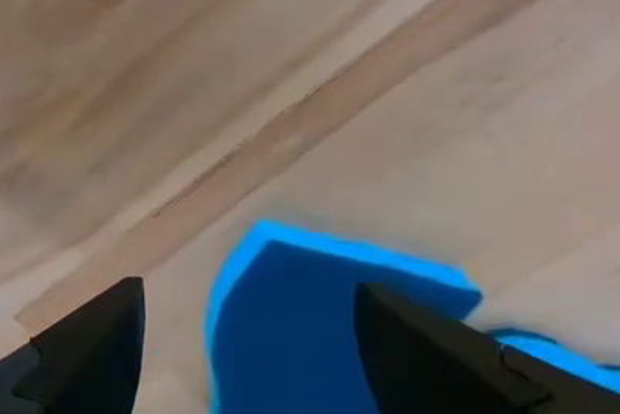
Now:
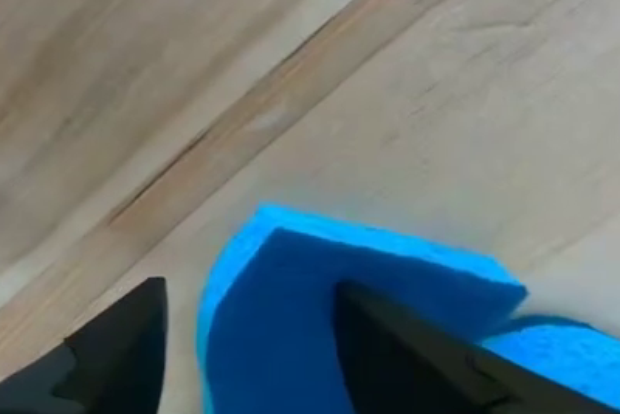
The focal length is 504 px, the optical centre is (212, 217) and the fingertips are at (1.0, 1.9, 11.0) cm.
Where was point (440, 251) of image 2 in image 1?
[411, 262]
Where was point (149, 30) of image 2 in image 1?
[201, 68]
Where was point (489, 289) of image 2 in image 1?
[449, 294]
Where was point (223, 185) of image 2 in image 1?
[247, 196]
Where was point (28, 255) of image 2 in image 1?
[83, 242]
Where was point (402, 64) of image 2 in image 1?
[396, 109]
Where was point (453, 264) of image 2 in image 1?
[419, 272]
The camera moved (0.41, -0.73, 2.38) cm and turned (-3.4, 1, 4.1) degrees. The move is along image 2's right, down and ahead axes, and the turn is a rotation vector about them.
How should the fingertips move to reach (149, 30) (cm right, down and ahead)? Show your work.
In image 1: (201, 68)
Lens distortion: small
Corrected for the turn = (201, 68) rotated by (3.4, -1, -4.1) degrees = (180, 36)
Parallax in x = 180 - 149 = 31 px
Pixels from centre = 180 - 212 = -32 px
Depth = (focal length · move right - pixels from centre · move ahead) / parallax = (504 · 0.41 - (-32) · 2.38) / 31 = (206.64 - (-76.16)) / 31 = 282.8 / 31 = 9.1 cm
Right of the camera = (x - centre x) · depth / focal length = (149 - 212) · 9.1 / 504 = -1.1 cm
Down from the camera = (y - centre y) · depth / focal length = (30 - 217) · 9.1 / 504 = -3.4 cm
Offset = (right, down, depth) - fingertips = (-1.1, -3.4, 9.1) - (1.0, 1.9, 11.0) = (-2.1, -5.3, -1.9) cm
Is that point where the fingertips would close? no
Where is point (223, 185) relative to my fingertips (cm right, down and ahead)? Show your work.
In image 1: (247, 196)
Lens distortion: small
Corrected for the turn = (247, 196) rotated by (3.4, -1, -4.1) degrees = (236, 164)
Parallax in y = 164 - 185 = -21 px
Pixels from centre = 164 - 217 = -53 px
Depth = (focal length · move down - pixels from centre · move ahead) / parallax = (504 · (-0.73) - (-53) · 2.38) / (-21) = (-367.92 - (-126.14)) / (-21) = -241.78 / (-21) = 11.5 cm
Right of the camera = (x - centre x) · depth / focal length = (223 - 212) · 11.5 / 504 = 0.3 cm
Down from the camera = (y - centre y) · depth / focal length = (185 - 217) · 11.5 / 504 = -0.7 cm
Offset = (right, down, depth) - fingertips = (0.3, -0.7, 11.5) - (1.0, 1.9, 11.0) = (-0.7, -2.6, 0.5) cm
Is that point where the fingertips would close? no
